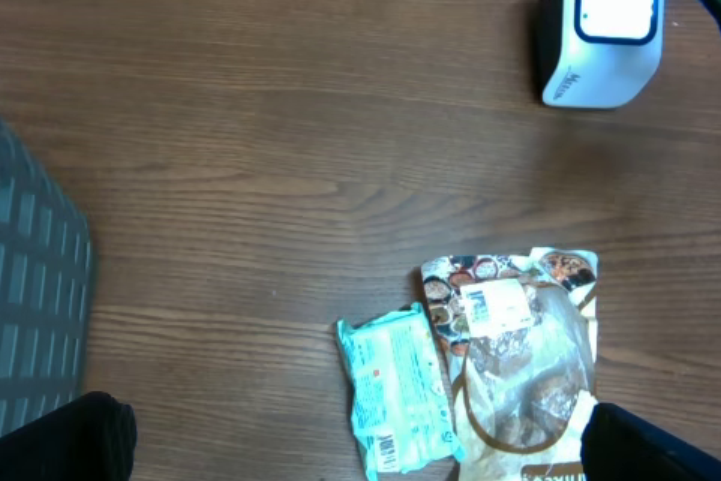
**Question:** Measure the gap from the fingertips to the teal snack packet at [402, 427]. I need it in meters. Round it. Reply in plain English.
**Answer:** It measures 0.28 meters.

